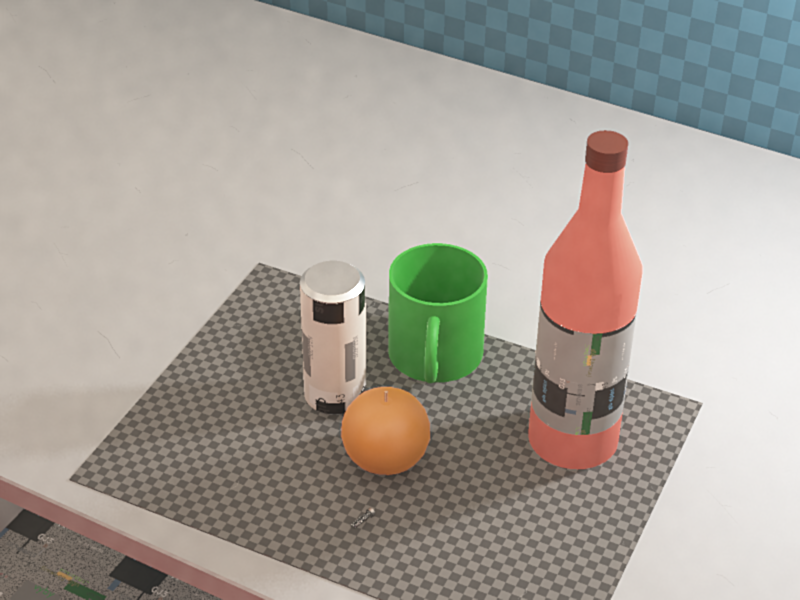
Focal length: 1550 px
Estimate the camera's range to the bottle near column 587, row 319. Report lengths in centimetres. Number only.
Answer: 118
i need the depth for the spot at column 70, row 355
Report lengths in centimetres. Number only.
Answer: 139
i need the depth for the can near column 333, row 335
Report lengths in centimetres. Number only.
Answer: 127
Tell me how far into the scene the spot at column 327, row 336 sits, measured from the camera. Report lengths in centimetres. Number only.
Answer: 127
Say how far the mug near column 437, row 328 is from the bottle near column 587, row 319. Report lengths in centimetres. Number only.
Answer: 17
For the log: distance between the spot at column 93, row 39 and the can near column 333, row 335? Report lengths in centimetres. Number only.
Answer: 70
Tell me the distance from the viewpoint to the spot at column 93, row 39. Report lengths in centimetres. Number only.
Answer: 181
